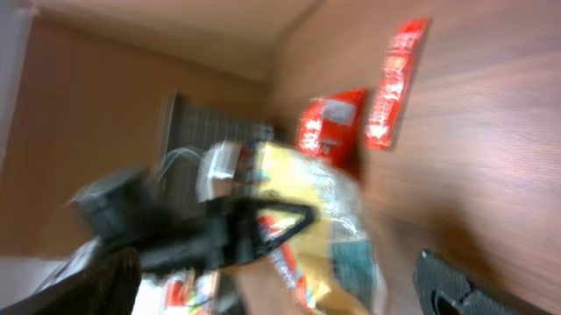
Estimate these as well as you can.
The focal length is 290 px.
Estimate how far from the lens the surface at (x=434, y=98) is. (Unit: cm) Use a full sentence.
The surface at (x=434, y=98) appears at a camera distance of 29.2 centimetres.
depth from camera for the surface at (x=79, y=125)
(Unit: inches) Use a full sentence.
The distance from the camera to the surface at (x=79, y=125) is 32.1 inches.
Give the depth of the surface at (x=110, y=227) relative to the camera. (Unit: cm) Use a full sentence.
The distance between the lens and the surface at (x=110, y=227) is 27.8 centimetres.
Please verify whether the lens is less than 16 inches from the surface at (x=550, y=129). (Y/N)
Y
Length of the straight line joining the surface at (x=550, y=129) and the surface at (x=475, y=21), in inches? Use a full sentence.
Going straight from the surface at (x=550, y=129) to the surface at (x=475, y=21) covers 4.9 inches.
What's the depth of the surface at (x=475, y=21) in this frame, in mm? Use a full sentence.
Relative to the camera, the surface at (x=475, y=21) sits at a depth of 260 millimetres.
